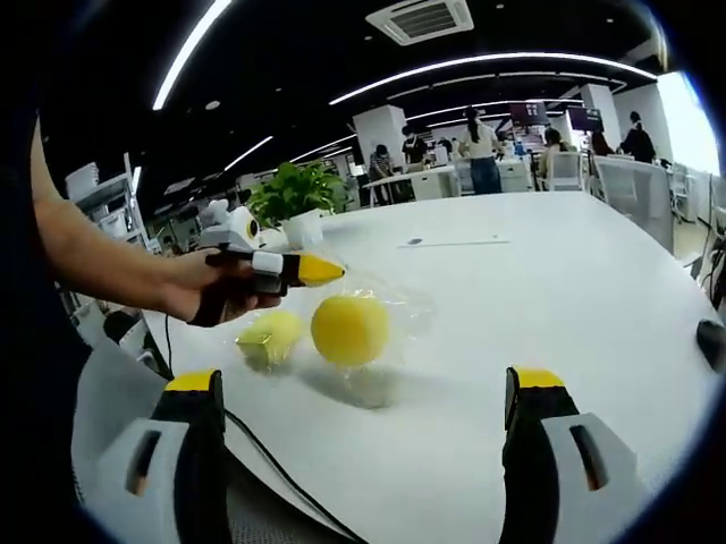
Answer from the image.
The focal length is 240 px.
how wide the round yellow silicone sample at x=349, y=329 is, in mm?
87 mm

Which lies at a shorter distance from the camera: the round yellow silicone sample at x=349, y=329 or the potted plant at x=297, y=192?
the round yellow silicone sample

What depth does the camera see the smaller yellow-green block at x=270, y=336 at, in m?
0.320 m

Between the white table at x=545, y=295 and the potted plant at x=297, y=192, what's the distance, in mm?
771 mm

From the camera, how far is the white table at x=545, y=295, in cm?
28.5 cm

